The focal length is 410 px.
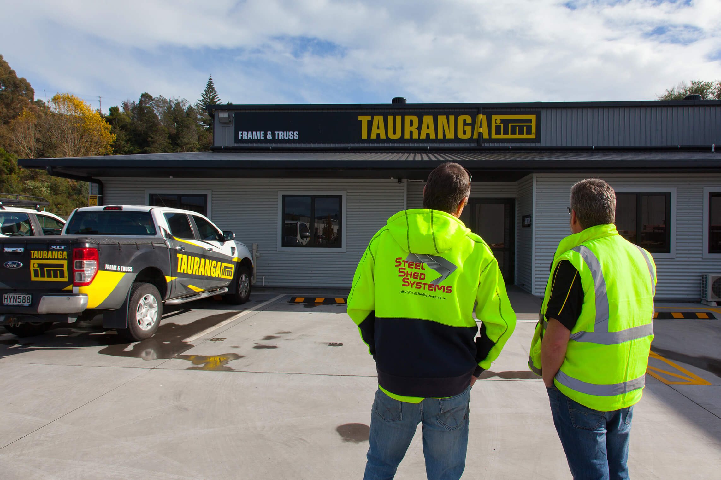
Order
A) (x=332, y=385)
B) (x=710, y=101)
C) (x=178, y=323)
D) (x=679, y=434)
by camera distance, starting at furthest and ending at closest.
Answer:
(x=710, y=101), (x=178, y=323), (x=332, y=385), (x=679, y=434)

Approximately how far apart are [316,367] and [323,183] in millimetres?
6493

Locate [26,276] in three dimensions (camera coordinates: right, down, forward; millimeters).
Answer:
(-3999, 443, 4941)

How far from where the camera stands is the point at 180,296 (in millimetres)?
6590

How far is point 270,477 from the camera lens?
267 centimetres

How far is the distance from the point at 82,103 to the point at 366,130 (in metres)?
53.6

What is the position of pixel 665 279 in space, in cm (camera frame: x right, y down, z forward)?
(681, 88, 920)

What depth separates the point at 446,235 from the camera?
1.70m

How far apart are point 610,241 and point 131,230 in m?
6.55

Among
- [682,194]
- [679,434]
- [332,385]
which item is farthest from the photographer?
[682,194]

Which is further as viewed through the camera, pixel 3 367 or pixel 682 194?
pixel 682 194

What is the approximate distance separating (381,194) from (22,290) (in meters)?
7.41

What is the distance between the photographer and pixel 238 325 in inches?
263

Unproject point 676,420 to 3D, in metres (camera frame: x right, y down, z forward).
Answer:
(2.69, 1.54, 3.51)

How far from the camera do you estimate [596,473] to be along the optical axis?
1816 mm

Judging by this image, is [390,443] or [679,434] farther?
[679,434]

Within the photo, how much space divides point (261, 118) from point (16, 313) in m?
8.93

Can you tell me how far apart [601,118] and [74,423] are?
42.7 ft

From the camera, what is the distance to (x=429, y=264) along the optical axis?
171 cm

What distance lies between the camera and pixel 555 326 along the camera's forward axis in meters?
1.86

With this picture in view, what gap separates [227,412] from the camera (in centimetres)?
357

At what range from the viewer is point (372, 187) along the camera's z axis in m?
10.5

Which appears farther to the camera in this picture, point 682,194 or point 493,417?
point 682,194
